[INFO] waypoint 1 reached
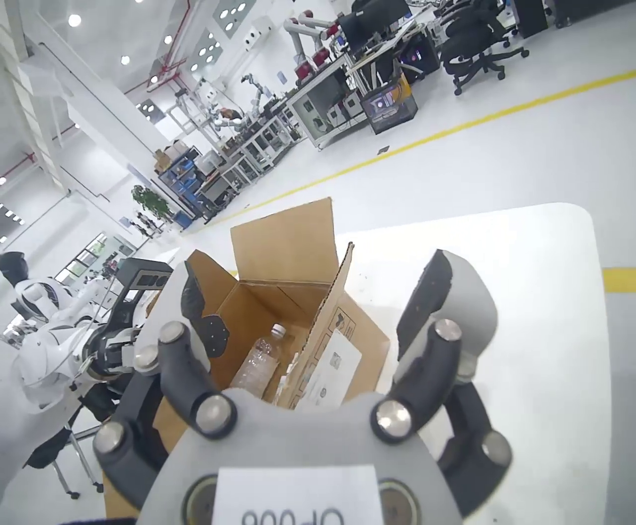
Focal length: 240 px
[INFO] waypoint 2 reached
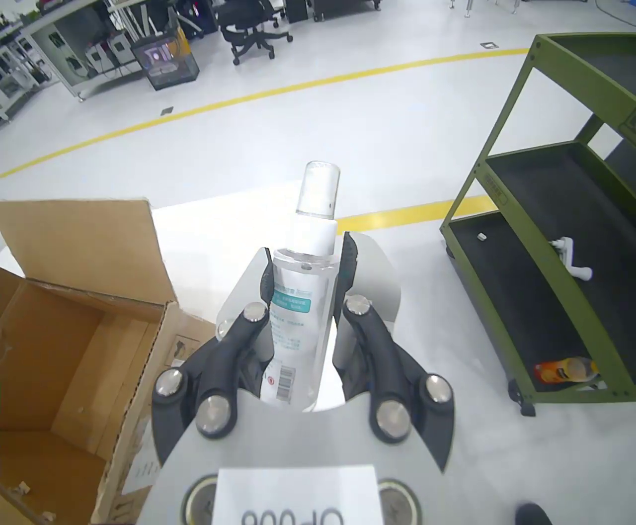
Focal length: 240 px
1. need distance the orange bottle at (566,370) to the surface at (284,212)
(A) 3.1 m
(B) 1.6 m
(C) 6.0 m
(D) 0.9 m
(D) 0.9 m
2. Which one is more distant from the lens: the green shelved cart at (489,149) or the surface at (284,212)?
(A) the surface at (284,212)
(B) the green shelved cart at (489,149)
(B) the green shelved cart at (489,149)
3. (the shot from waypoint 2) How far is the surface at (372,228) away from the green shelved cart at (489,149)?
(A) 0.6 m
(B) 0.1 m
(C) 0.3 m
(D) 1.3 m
(A) 0.6 m
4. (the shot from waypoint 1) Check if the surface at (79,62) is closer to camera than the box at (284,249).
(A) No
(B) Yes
(A) No
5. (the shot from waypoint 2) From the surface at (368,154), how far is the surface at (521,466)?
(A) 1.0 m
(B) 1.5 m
(B) 1.5 m
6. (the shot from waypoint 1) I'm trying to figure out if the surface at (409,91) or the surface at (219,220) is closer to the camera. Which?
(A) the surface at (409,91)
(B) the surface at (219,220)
(A) the surface at (409,91)
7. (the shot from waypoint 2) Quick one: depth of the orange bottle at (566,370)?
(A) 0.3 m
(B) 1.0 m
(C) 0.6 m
(C) 0.6 m
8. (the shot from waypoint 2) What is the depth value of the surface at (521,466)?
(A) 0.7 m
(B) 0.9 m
(A) 0.7 m
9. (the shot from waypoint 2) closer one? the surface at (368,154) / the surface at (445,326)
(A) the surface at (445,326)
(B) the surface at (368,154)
(A) the surface at (445,326)
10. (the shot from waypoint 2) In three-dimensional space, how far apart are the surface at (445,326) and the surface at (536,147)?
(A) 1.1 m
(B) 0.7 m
(B) 0.7 m
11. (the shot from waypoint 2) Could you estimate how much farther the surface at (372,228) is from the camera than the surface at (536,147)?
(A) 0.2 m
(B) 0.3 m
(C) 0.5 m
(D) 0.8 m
(C) 0.5 m
